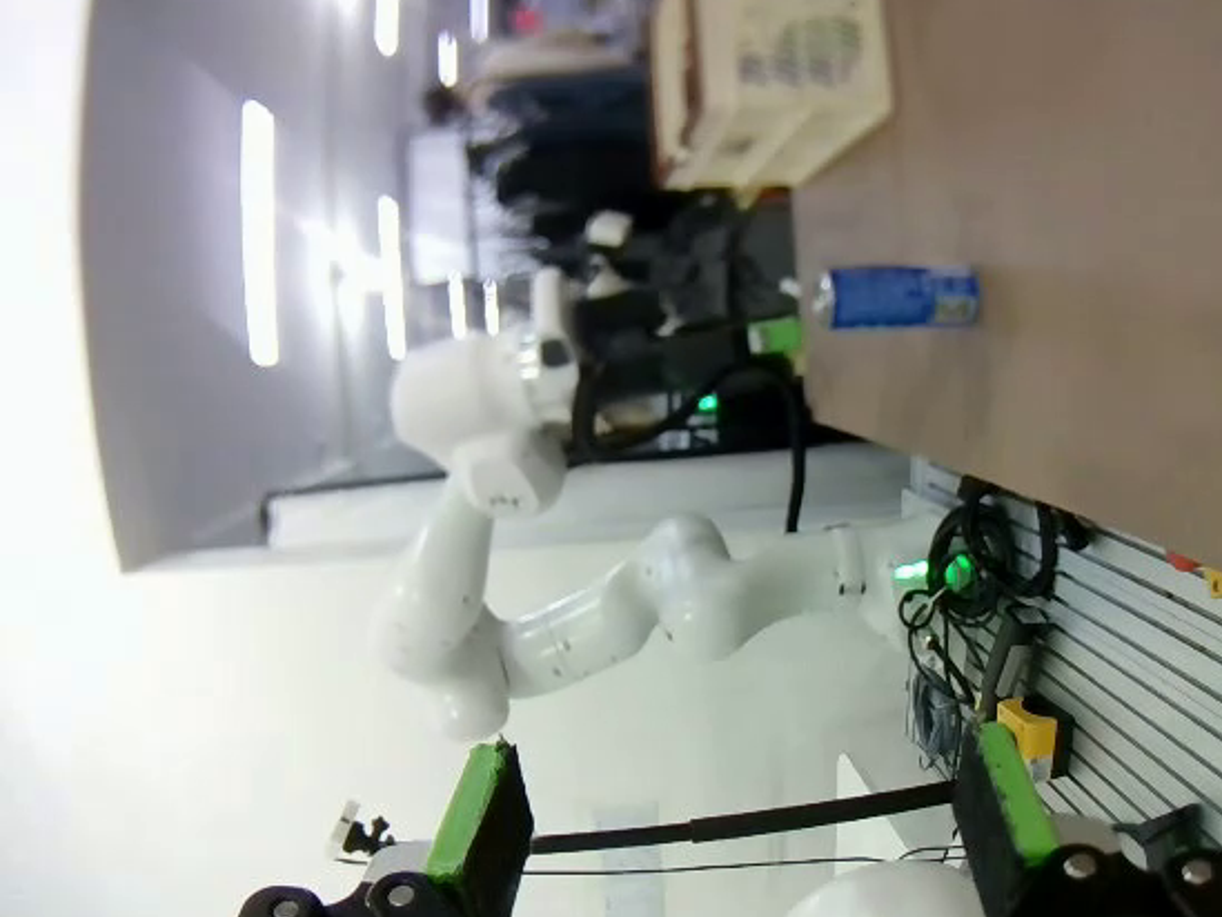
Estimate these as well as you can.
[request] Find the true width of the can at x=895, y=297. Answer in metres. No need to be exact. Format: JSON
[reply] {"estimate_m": 0.05}
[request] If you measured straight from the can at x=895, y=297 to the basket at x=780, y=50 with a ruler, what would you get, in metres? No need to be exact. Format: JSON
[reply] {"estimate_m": 0.30}
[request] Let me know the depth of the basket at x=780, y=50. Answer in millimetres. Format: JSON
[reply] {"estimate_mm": 694}
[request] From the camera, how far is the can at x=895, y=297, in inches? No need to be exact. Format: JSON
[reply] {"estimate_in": 24}
